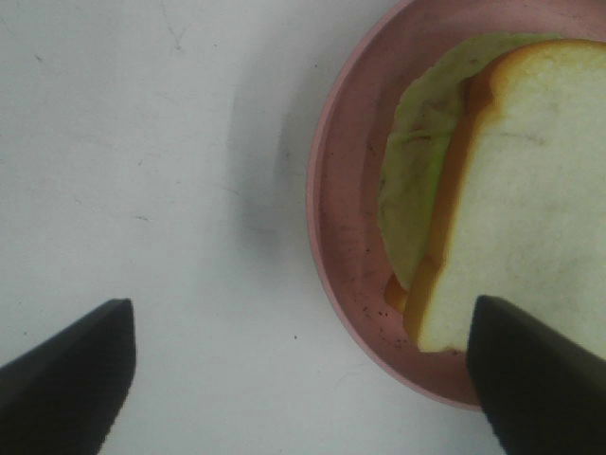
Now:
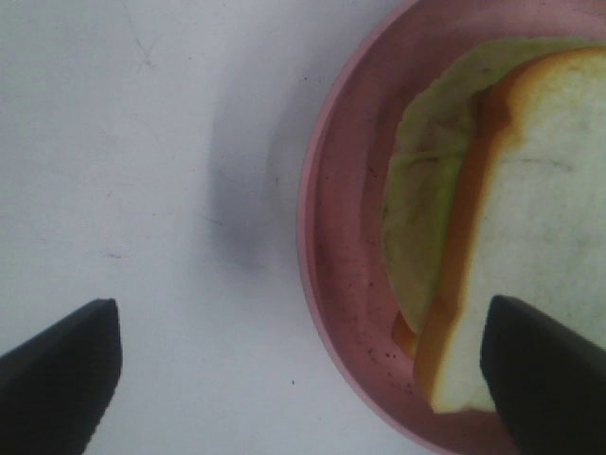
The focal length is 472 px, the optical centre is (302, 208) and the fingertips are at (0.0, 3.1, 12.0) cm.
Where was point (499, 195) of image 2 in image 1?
[481, 163]
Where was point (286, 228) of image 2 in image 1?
[295, 198]
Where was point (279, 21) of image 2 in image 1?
[294, 14]
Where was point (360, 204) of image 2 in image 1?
[361, 177]
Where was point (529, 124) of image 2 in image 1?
[508, 103]
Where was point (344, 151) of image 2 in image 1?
[348, 129]
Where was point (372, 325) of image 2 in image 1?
[368, 287]
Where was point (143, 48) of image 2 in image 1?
[175, 36]
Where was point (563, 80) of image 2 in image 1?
[538, 66]
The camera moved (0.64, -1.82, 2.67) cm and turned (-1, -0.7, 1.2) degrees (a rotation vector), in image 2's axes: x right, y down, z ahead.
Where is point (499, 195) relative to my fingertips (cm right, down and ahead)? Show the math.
Same point in image 1: (481, 163)
Lens distortion: small
Corrected for the turn = (481, 163) rotated by (1, 0.7, -1.2) degrees = (487, 151)
Parallax in y = 151 - 195 = -44 px
Pixels from centre = 151 - 208 = -57 px
Depth = (focal length * move down - pixels from centre * move ahead) / parallax = (472 * (-1.82) - (-57) * 2.67) / (-44) = (-859.04 - (-152.19)) / (-44) = -706.85 / (-44) = 16.1 cm
Right of the camera = (x - centre x) * depth / focal length = (499 - 302) * 16.1 / 472 = 6.7 cm
Down from the camera = (y - centre y) * depth / focal length = (195 - 208) * 16.1 / 472 = -0.4 cm
From the fingertips = (right, down, depth) - fingertips = (6.7, -0.4, 16.1) - (0.0, 3.1, 12.0) = (6.7, -3.5, 4.1) cm
Between the fingers? no
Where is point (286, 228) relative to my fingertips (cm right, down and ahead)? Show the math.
Same point in image 1: (295, 198)
Lens distortion: small
Corrected for the turn = (295, 198) rotated by (1, 0.7, -1.2) degrees = (300, 190)
Parallax in y = 190 - 228 = -38 px
Pixels from centre = 190 - 208 = -18 px
Depth = (focal length * move down - pixels from centre * move ahead) / parallax = (472 * (-1.82) - (-18) * 2.67) / (-38) = (-859.04 - (-48.06)) / (-38) = -810.98 / (-38) = 21.3 cm
Right of the camera = (x - centre x) * depth / focal length = (286 - 302) * 21.3 / 472 = -0.7 cm
Down from the camera = (y - centre y) * depth / focal length = (228 - 208) * 21.3 / 472 = 0.9 cm
From the fingertips = (right, down, depth) - fingertips = (-0.7, 0.9, 21.3) - (0.0, 3.1, 12.0) = (-0.7, -2.2, 9.3) cm
Between the fingers? no
